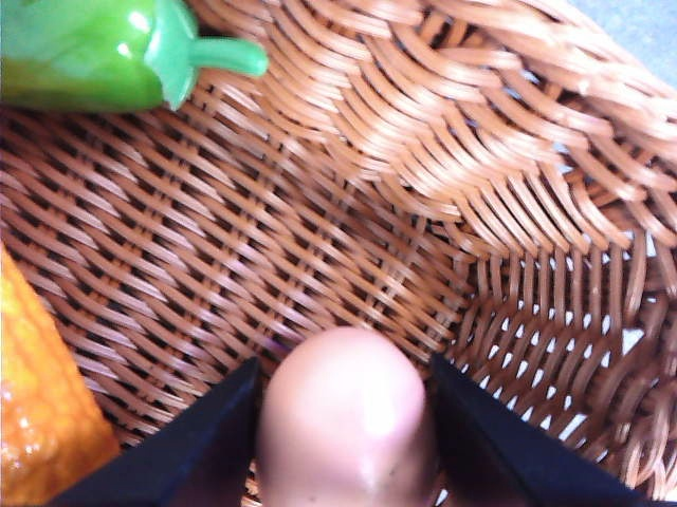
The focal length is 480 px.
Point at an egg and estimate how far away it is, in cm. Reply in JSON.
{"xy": [346, 432], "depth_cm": 9.5}
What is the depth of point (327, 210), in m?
0.137
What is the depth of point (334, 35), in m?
0.097
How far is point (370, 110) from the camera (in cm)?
11.2
